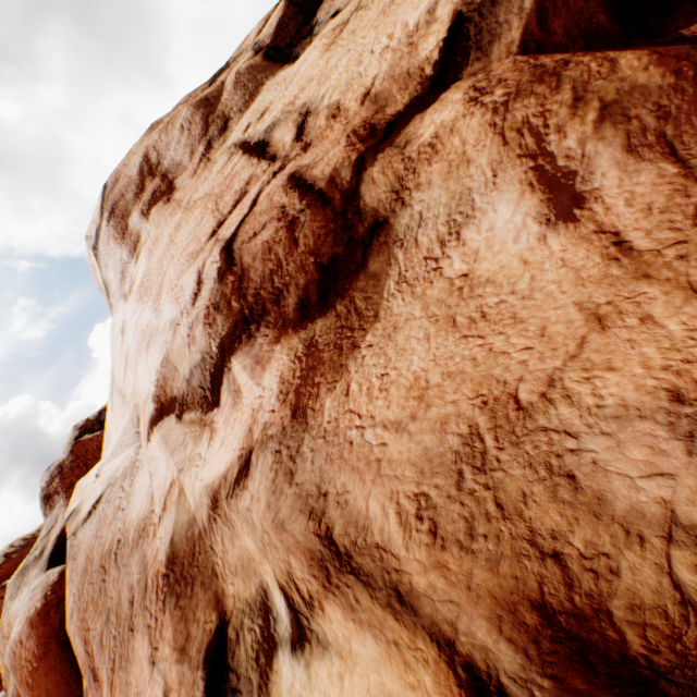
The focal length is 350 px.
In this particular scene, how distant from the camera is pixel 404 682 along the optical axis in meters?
1.79

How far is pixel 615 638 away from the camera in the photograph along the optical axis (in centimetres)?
124

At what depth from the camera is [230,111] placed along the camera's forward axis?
7113 mm

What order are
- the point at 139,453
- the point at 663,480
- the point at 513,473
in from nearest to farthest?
the point at 663,480 < the point at 513,473 < the point at 139,453

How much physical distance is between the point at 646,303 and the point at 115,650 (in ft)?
17.2

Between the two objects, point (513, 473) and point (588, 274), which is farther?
point (588, 274)

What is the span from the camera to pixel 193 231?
16.9 feet

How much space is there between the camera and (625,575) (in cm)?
122

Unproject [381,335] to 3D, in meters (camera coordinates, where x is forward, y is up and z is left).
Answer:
(2.79, 0.10, -0.27)

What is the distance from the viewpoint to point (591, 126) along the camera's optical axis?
2303 millimetres

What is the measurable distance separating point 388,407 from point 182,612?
8.69 ft

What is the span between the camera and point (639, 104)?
2.21 meters

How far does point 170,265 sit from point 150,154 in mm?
5073

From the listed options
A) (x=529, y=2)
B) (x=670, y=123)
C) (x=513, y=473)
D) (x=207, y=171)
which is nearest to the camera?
(x=513, y=473)

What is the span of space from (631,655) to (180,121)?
10642 millimetres

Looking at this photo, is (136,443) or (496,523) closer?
(496,523)

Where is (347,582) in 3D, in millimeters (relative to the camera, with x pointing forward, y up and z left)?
(1921, -1288, 3)

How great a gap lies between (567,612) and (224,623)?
2.72 m

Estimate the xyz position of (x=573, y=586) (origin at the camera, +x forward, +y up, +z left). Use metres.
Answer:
(1.27, -0.87, -0.82)

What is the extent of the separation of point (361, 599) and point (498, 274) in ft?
7.05

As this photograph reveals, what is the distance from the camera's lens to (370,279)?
10.1 feet

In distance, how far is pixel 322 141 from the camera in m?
4.01

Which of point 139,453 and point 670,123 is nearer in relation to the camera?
point 670,123
